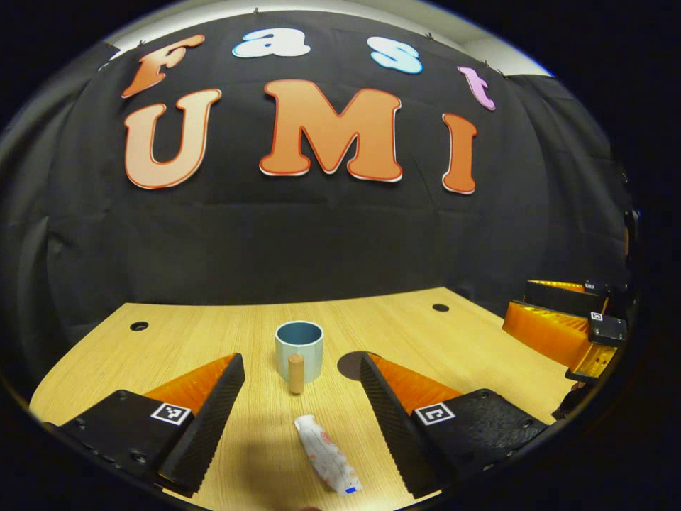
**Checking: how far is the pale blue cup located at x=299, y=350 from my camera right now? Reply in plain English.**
Estimated at 0.320 metres.

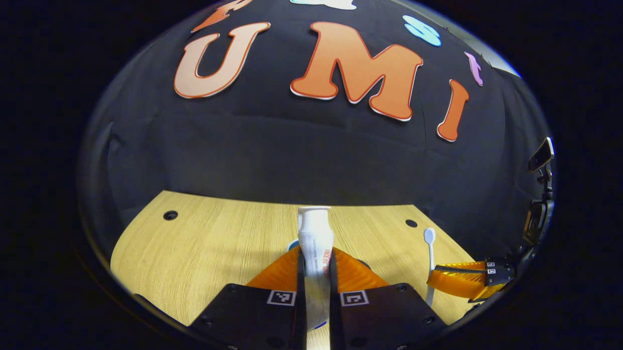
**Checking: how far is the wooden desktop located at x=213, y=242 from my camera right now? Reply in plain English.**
Estimated at 0.334 metres.

